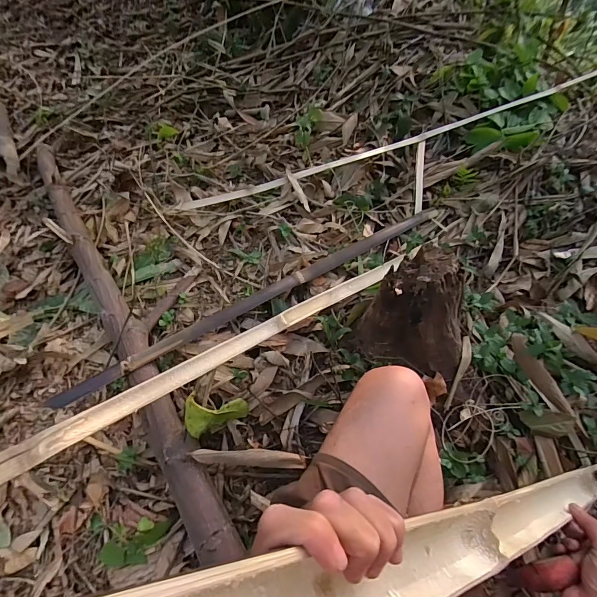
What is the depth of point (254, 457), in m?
0.626
